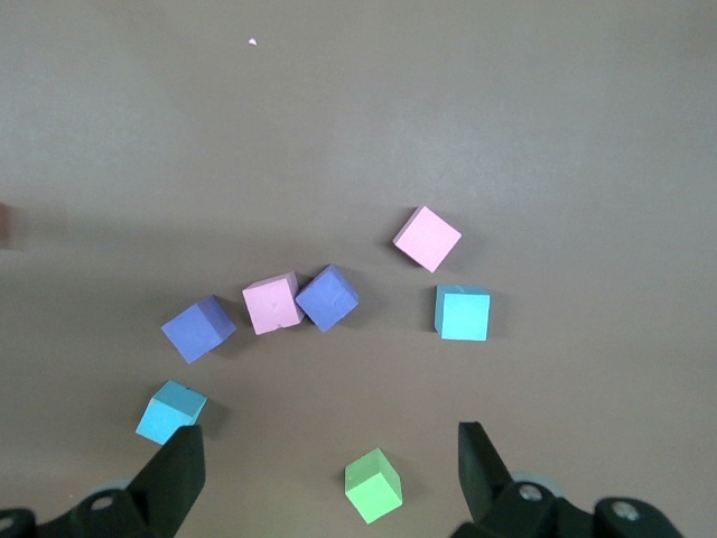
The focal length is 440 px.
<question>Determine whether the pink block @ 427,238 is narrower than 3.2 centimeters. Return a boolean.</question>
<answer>false</answer>
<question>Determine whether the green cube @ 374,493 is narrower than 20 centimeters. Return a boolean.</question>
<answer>true</answer>
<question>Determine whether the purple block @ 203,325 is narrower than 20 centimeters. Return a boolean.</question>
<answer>true</answer>
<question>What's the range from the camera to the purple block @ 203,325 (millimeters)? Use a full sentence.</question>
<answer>From the viewpoint of this photo, the purple block @ 203,325 is 563 millimeters away.</answer>
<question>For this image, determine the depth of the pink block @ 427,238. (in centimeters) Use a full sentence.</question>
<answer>Looking through the camera, the pink block @ 427,238 is about 53.6 centimeters away.</answer>
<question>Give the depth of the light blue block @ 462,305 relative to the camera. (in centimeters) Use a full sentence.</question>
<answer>Seen from the camera, the light blue block @ 462,305 lies at a depth of 55.3 centimeters.</answer>
